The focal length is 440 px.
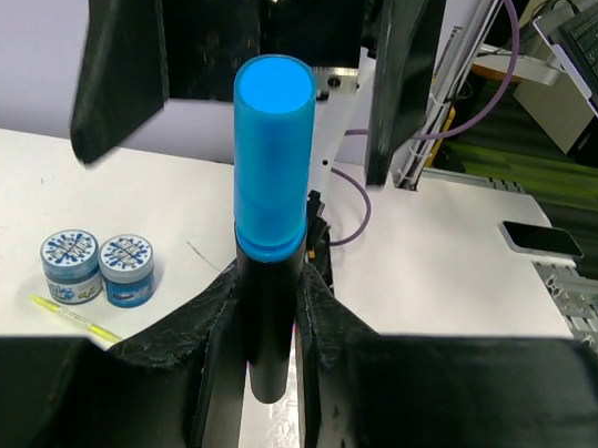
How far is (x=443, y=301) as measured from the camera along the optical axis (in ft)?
2.213

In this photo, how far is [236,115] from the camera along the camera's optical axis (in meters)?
0.079

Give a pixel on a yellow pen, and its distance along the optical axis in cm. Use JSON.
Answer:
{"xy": [73, 319], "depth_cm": 51.4}

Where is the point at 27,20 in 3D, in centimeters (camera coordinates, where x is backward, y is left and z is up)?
(-67.3, 43.1, 32.3)

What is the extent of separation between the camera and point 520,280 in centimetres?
74.5

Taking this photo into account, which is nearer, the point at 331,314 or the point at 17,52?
the point at 331,314

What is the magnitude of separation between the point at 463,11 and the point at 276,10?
599 mm

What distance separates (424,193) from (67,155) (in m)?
0.665

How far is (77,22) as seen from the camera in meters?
0.677

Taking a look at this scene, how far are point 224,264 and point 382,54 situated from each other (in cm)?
53.2

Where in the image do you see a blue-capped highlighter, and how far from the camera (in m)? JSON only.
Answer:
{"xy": [273, 162], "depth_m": 0.081}

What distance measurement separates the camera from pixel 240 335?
0.270ft

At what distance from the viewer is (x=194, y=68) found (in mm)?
184

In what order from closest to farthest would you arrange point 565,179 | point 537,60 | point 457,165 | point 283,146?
point 283,146, point 537,60, point 457,165, point 565,179

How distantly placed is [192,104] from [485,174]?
7.526ft

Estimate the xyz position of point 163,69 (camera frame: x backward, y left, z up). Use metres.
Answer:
(-0.172, 0.054, 0.062)

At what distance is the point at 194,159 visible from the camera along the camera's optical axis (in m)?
0.804

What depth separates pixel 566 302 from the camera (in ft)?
2.373

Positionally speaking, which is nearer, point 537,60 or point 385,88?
point 385,88
